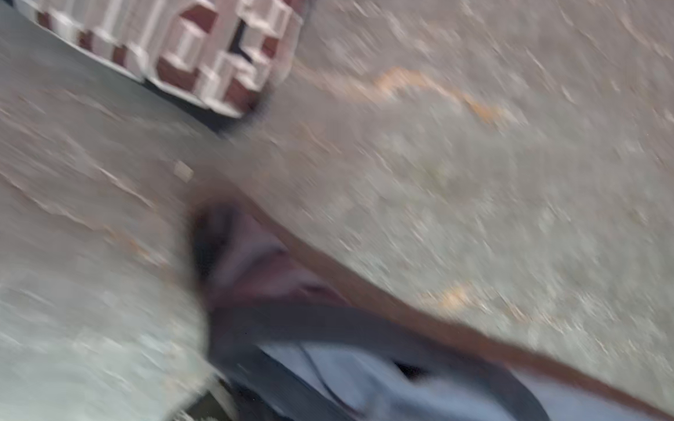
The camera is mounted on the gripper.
Q1. between the spot at pixel (386, 37) and the spot at pixel (155, 383) which is further from camera
A1. spot at pixel (386, 37)

Q2. Which lies at the greater depth: the spot at pixel (351, 162) or the spot at pixel (503, 341)?
A2. spot at pixel (503, 341)

Q3. Estimate the distance from the camera to the spot at pixel (327, 168). (in centimetres) Number only.
A3. 19.5

Q4. Give me the depth of the spot at pixel (597, 336). (in centimetres) Number only.
A4. 27.6

Q5. Camera distance of the spot at pixel (597, 220) (centimetres)? Number only.
A5. 28.2

